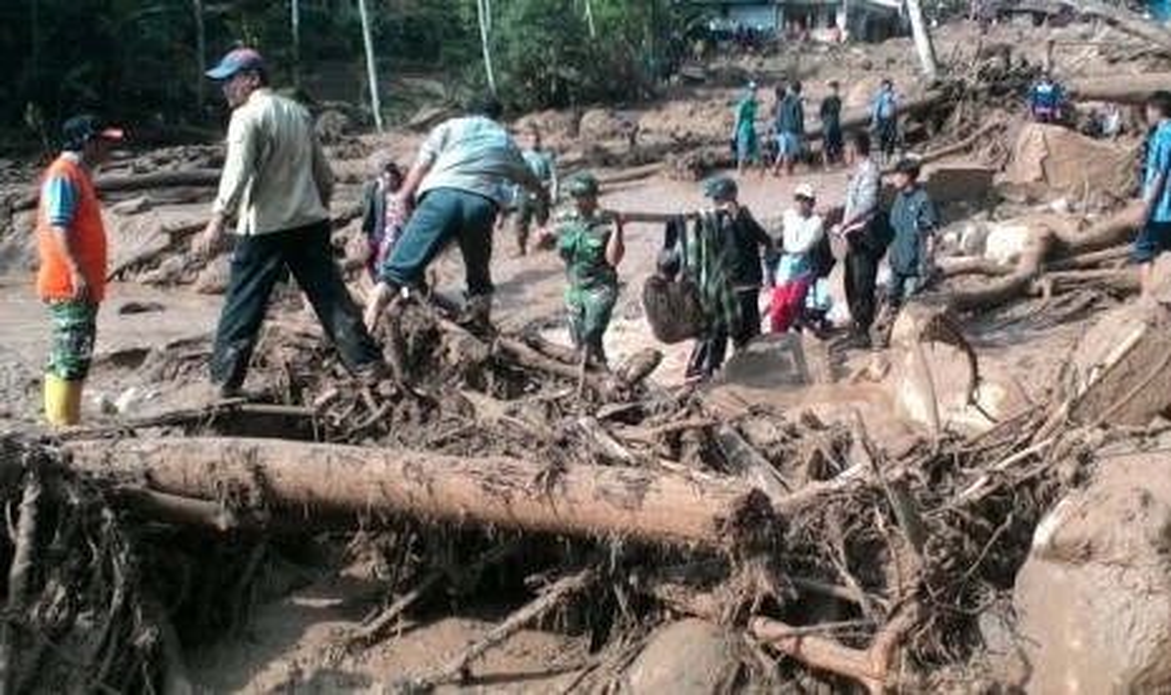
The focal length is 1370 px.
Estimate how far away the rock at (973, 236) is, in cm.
1335.2
